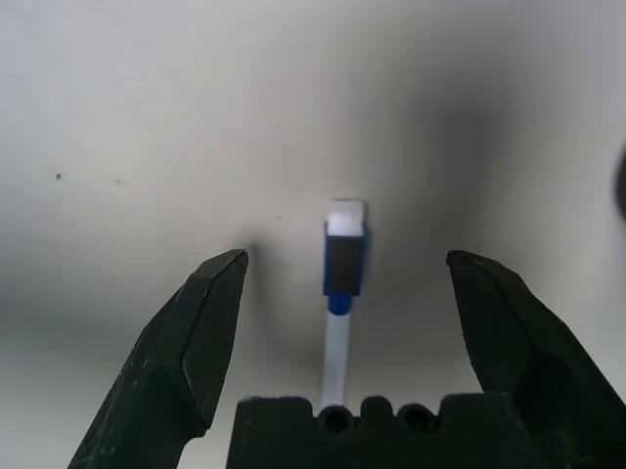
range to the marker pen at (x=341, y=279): 13.1 cm
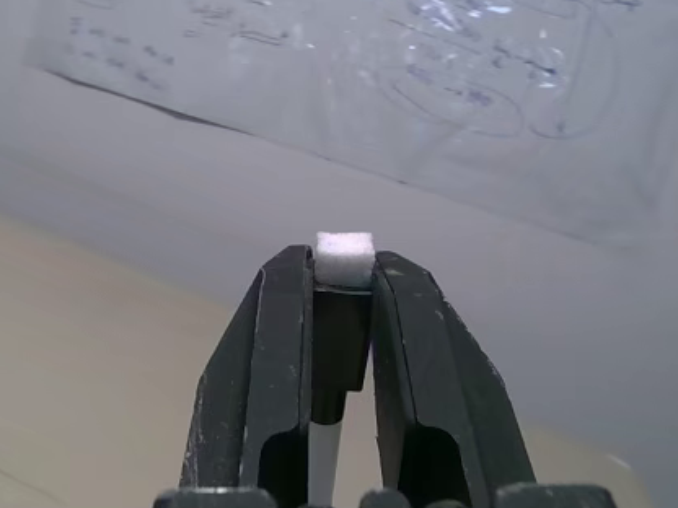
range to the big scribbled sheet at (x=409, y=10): 131.8 cm
